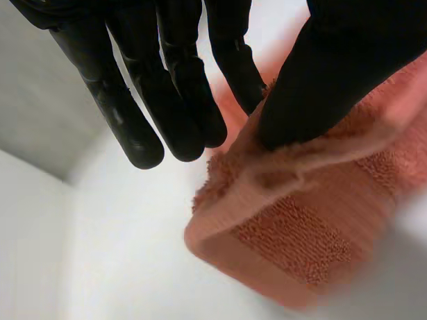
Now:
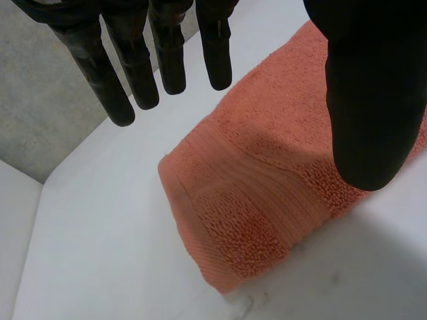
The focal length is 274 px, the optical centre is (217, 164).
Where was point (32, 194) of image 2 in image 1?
[58, 191]
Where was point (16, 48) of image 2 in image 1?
[31, 54]
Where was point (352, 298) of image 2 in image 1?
[365, 279]
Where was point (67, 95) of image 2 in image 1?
[81, 95]
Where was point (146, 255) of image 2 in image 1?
[179, 247]
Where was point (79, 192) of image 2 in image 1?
[105, 189]
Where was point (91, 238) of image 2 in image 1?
[123, 232]
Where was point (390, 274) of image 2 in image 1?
[397, 258]
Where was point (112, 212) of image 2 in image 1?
[141, 207]
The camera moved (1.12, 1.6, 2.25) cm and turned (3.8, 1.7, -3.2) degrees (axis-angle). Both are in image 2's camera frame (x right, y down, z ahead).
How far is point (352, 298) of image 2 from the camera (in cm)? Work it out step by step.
In image 1: (365, 279)
Lens distortion: small
Without the rotation = (365, 279) rotated by (-3.8, -1.7, 3.2) degrees = (352, 307)
Parallax in y = 307 - 298 = 9 px, too small to triangulate
Depth by eye ≈ 12.9 cm
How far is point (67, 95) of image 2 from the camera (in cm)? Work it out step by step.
In image 1: (81, 95)
Lens distortion: small
Without the rotation = (81, 95) rotated by (-3.8, -1.7, 3.2) degrees = (76, 105)
Parallax in y = 105 - 95 = 10 px
Pixels from centre = 105 - 164 = -59 px
Depth = (focal length × move down - pixels from centre × move ahead) / parallax = (274 × 1.6 - (-59) × 2.25) / 10 = (438.4 - (-132.75)) / 10 = 571.15 / 10 = 57.1 cm
